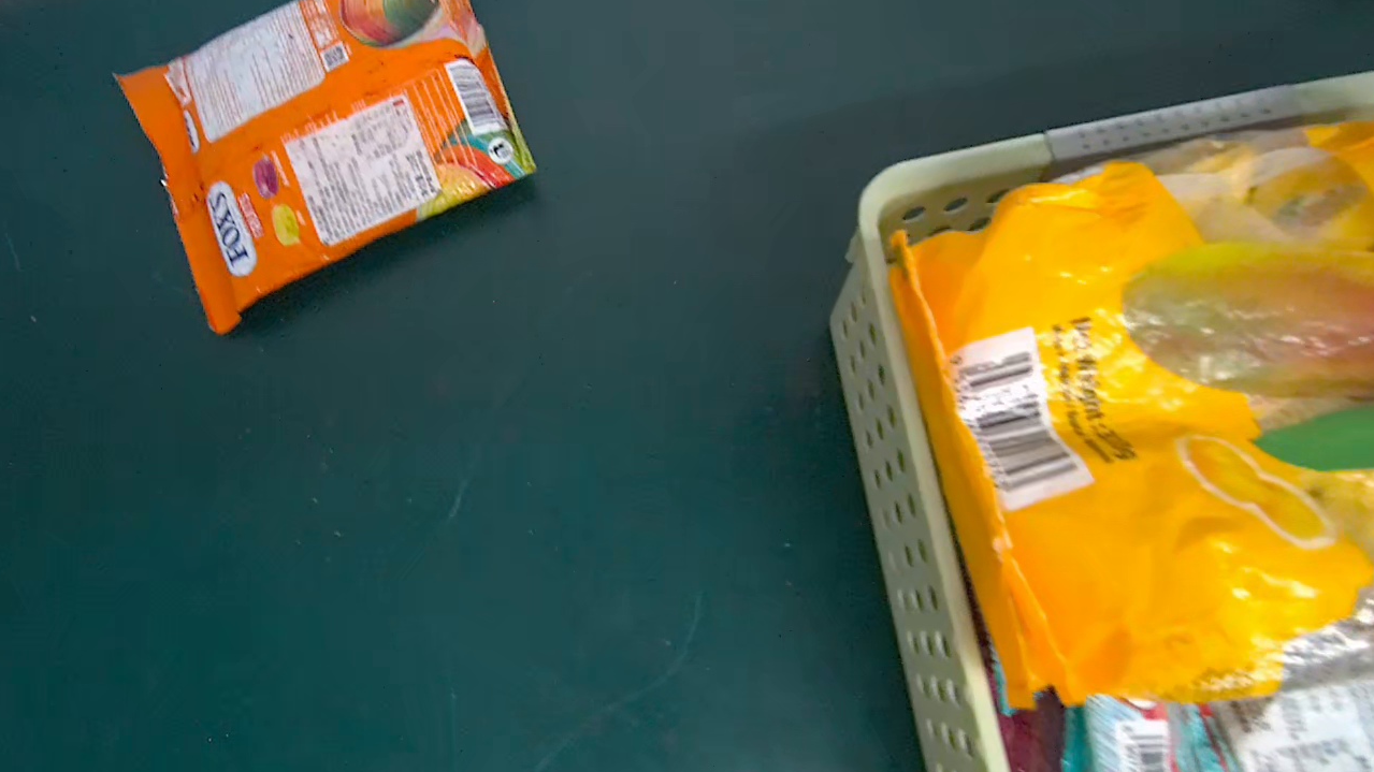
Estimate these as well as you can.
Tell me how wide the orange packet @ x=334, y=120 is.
The orange packet @ x=334, y=120: about 166 mm.

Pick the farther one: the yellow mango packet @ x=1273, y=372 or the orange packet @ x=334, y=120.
It would be the orange packet.

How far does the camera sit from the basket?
The camera is 241 mm from the basket.

